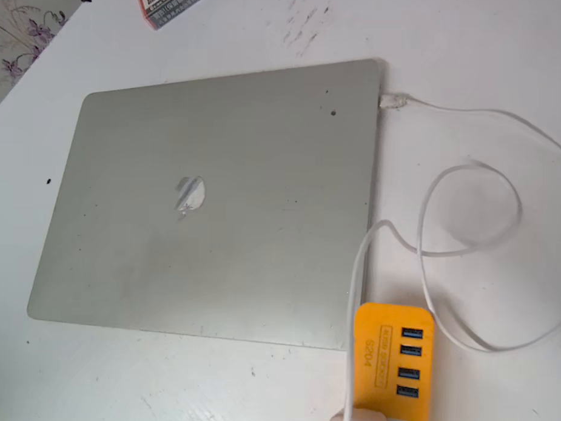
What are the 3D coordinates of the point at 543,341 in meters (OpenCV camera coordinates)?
(0.166, 0.077, 0.235)

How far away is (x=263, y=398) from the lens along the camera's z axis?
0.29 metres

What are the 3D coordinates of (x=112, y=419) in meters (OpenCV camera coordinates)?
(-0.133, 0.157, 0.328)

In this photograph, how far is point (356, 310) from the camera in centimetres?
27.8

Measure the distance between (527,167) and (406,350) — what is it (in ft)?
0.50

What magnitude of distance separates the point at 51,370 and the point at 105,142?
206 millimetres

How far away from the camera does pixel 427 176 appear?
0.30m

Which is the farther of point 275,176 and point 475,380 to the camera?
point 275,176

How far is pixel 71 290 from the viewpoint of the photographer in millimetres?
386

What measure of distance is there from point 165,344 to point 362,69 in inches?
10.54

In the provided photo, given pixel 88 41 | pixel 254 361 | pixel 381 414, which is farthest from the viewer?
pixel 88 41

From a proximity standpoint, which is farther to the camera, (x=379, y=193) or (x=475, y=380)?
(x=379, y=193)

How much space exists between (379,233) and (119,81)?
324 mm

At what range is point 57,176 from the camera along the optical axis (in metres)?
0.45

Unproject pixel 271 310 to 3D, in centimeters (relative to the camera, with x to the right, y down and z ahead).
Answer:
(-0.6, 7.1, 30.5)

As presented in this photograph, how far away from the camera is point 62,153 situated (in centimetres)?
46.2

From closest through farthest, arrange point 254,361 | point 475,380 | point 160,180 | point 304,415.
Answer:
point 475,380 < point 304,415 < point 254,361 < point 160,180

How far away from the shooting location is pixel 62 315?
15.02 inches

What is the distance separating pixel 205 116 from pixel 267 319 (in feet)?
0.63

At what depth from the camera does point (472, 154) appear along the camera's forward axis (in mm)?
294

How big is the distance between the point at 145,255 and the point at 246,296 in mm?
107

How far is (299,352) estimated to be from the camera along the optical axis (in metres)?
0.29

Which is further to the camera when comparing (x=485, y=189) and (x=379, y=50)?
(x=379, y=50)
